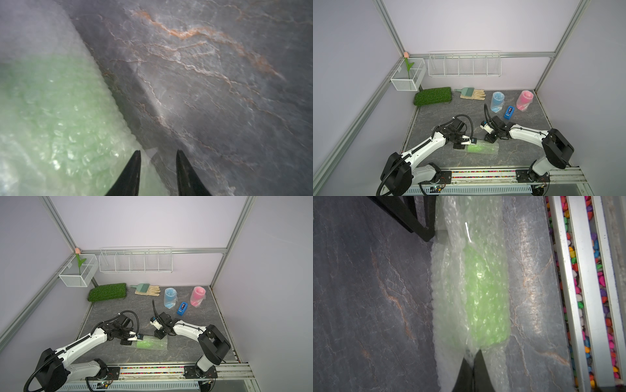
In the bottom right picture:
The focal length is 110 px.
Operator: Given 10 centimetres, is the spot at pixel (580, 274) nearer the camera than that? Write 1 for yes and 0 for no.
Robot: 0
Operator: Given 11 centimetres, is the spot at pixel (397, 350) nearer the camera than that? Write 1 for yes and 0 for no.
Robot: 0
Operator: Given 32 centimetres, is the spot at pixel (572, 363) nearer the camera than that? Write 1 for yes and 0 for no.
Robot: 1
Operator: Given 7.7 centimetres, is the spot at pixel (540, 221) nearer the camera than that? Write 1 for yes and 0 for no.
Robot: 0
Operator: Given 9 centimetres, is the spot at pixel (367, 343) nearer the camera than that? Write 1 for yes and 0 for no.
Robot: 0
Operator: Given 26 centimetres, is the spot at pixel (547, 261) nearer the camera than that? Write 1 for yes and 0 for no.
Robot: 1
